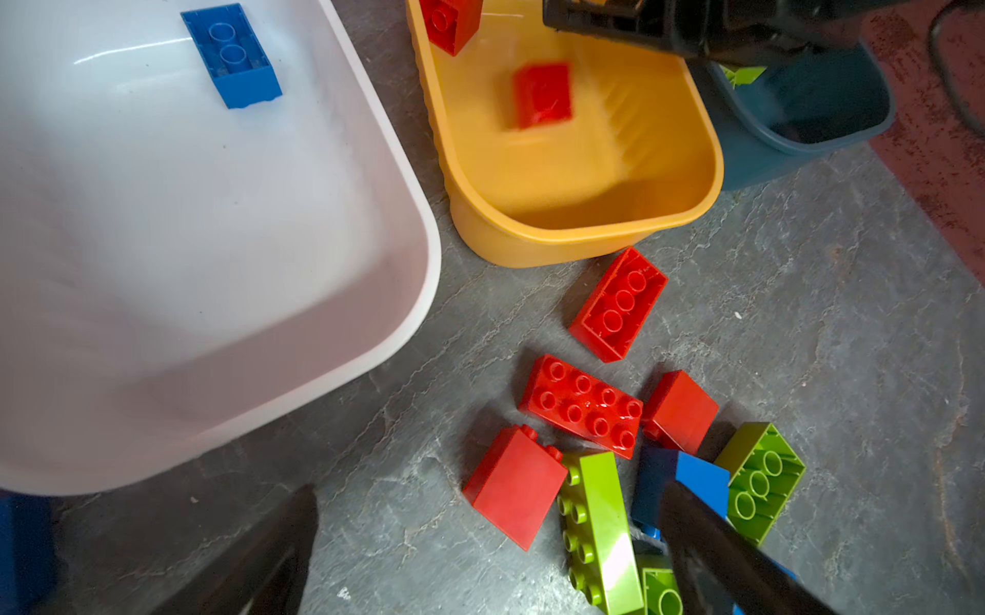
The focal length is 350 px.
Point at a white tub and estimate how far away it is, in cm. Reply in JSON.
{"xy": [220, 252], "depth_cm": 18.8}
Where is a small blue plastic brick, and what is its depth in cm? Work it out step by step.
Pixel: (241, 71)
Opposite edges: (206, 66), (258, 41)
Span in the image = √((258 - 206)² + (66 - 41)²) = 58 px
Actual span ≈ 3.2 cm
Distance from the camera = focal length × actual span / span in the image = 350 × 3.2 / 58 = 19.3 cm
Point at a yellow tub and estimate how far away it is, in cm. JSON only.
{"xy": [559, 193], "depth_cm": 24.7}
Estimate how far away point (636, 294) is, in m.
0.224
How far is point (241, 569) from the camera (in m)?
0.067
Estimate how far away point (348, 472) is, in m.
0.175
